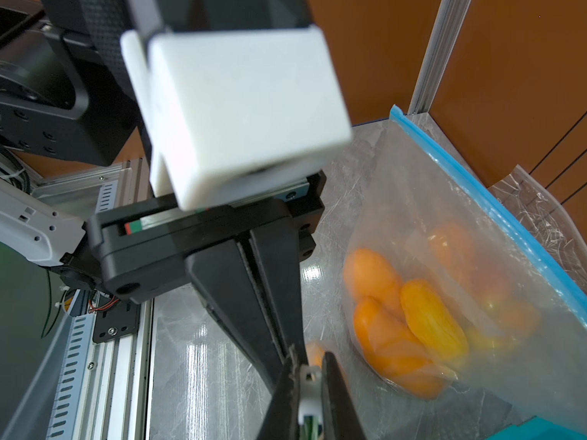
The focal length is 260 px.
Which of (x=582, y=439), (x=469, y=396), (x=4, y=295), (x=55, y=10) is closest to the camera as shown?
(x=55, y=10)

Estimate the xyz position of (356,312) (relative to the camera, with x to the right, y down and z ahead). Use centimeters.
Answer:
(9.2, 12.5, 36.8)

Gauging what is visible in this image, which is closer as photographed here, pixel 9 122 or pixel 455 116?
pixel 9 122

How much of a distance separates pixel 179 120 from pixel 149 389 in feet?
1.658

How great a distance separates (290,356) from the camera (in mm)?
90

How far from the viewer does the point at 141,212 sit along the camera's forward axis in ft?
0.343

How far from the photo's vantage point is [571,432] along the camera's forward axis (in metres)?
0.255

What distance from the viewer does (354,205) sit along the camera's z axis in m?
0.555

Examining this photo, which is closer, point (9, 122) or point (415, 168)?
point (9, 122)

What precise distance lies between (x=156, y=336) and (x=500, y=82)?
0.775 m

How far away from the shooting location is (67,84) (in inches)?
5.93

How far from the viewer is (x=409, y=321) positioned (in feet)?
1.139

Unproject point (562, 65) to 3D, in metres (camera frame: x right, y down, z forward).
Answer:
(0.421, -0.225, 0.374)

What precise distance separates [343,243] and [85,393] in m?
0.478

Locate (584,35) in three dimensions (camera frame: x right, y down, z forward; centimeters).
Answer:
(41.7, -24.5, 34.0)

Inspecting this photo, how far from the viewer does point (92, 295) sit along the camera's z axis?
0.502 meters

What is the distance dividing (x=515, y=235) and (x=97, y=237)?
239 mm

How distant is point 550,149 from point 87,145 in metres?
0.625

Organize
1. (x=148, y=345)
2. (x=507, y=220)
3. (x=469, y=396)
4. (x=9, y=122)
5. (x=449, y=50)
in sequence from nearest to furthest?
(x=9, y=122)
(x=507, y=220)
(x=469, y=396)
(x=148, y=345)
(x=449, y=50)

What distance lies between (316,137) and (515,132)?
2.029 feet

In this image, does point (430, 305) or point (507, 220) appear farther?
point (430, 305)

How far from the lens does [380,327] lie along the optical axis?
0.345 m

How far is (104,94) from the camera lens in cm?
15.5
